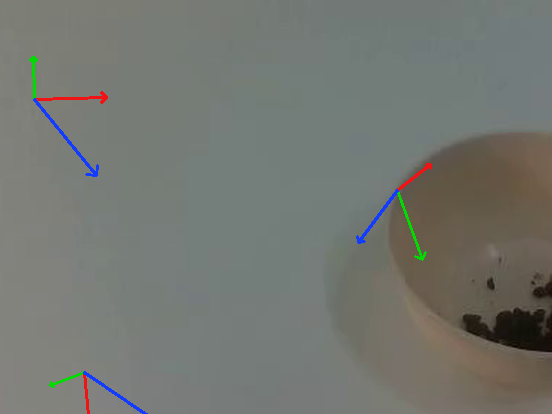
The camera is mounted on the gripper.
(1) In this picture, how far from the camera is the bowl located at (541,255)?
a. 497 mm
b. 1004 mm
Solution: a. 497 mm
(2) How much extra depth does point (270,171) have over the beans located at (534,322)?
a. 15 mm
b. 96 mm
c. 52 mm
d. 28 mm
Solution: b. 96 mm
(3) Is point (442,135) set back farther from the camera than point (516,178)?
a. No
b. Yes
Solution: b. Yes
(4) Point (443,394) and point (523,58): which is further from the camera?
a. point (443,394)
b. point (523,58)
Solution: b. point (523,58)
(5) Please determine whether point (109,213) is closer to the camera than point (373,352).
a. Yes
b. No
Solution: b. No
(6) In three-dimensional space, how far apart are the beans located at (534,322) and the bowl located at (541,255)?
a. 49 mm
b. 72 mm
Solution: a. 49 mm
